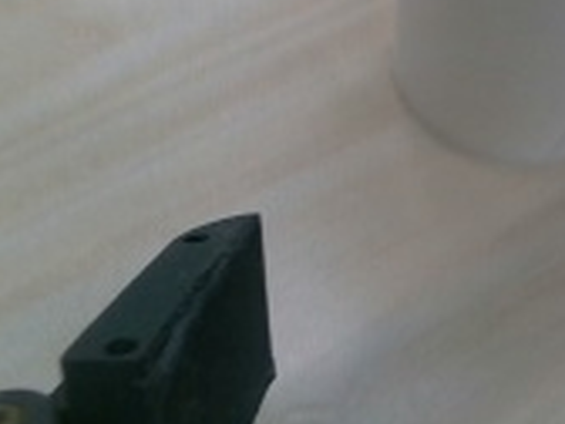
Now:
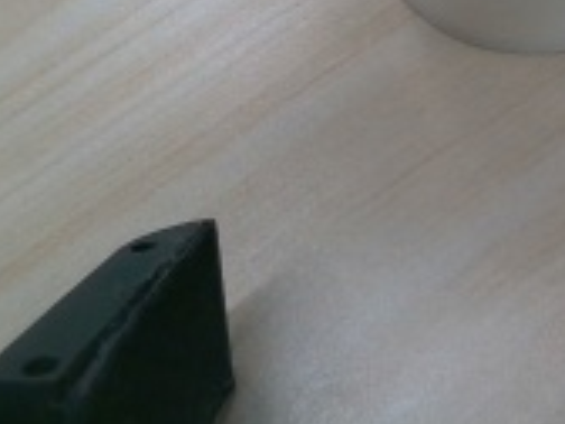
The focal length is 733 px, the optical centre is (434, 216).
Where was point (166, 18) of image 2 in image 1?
[200, 77]
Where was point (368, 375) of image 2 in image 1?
[337, 411]
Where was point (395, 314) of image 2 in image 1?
[364, 364]
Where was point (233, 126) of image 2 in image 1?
[248, 183]
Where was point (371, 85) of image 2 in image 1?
[367, 168]
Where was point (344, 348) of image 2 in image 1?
[321, 386]
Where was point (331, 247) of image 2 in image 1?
[319, 301]
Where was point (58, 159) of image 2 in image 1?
[95, 188]
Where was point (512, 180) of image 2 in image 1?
[470, 267]
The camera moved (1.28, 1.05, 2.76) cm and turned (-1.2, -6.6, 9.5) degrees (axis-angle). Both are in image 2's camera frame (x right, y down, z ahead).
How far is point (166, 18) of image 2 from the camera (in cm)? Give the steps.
Match in image 1: (200, 77)
Lens distortion: small
With the camera's turn undone = (200, 77) rotated by (1.2, 6.6, -9.5) degrees = (269, 98)
Disparity in x = 269 - 166 = 103 px
Pixels from centre = 269 - 434 = -165 px
Depth = (focal length * move right - pixels from centre * move ahead) / disparity = (733 * 1.28 - (-165) * 2.76) / 103 = (938.24 - (-455.4)) / 103 = 1393.64 / 103 = 13.5 cm
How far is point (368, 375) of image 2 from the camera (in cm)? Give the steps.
Match in image 1: (337, 411)
Lens distortion: small
With the camera's turn undone = (337, 411) rotated by (1.2, 6.6, -9.5) degrees = (454, 400)
Disparity in x = 454 - 368 = 86 px
Pixels from centre = 454 - 434 = 20 px
Depth = (focal length * move right - pixels from centre * move ahead) / disparity = (733 * 1.28 - 20 * 2.76) / 86 = (938.24 - 55.2) / 86 = 883.04 / 86 = 10.3 cm
